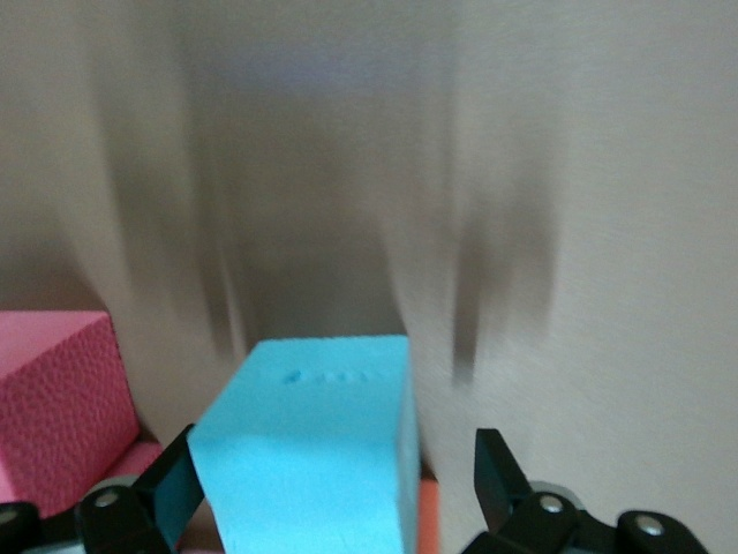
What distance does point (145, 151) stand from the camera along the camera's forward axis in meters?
0.156

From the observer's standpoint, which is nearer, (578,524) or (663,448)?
(578,524)

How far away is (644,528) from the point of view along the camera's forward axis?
9.4cm

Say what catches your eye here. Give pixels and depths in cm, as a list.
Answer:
- red cube [52, 404]: 15.5 cm

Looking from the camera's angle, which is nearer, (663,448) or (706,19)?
(706,19)

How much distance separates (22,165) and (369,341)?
5.64 inches

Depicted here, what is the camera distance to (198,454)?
0.383 ft

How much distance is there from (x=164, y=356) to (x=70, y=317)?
3.8 centimetres

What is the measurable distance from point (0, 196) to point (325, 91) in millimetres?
132

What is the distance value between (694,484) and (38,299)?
275mm

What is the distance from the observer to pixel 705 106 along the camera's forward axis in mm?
131

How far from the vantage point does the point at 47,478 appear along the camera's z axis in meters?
0.154

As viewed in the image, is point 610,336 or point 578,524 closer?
point 578,524

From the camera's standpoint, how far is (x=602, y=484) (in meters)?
0.180

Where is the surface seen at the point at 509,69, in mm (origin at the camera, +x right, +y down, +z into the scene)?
(41, -64, 133)

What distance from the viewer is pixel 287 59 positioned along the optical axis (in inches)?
5.51

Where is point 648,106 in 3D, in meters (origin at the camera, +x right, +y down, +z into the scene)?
(0.082, -0.052, 0.132)

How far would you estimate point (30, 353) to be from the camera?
0.495 ft
